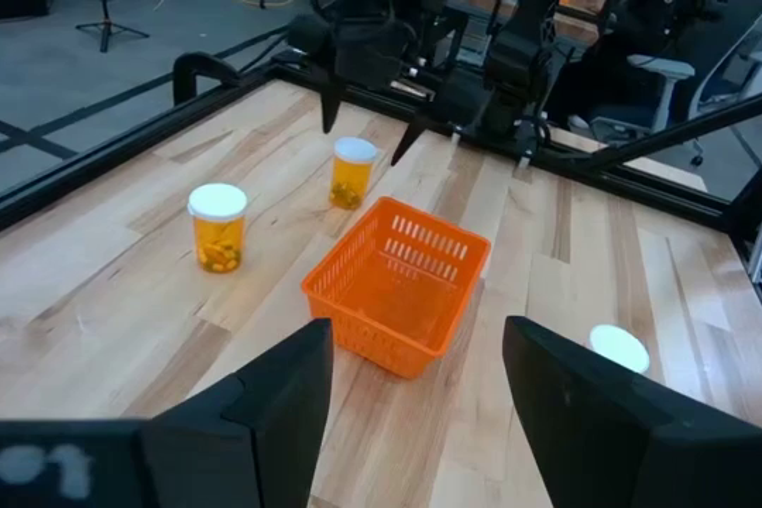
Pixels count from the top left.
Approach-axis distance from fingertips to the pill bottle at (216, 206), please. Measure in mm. 257 mm
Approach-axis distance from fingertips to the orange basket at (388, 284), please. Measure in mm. 300 mm
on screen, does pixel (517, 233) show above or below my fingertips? above
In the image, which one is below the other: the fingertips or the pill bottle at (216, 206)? the fingertips
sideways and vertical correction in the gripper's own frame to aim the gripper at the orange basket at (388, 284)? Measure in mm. left by 4 mm, down by 115 mm
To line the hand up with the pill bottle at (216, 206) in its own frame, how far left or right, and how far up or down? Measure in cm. left by 14.1 cm, down by 3.0 cm
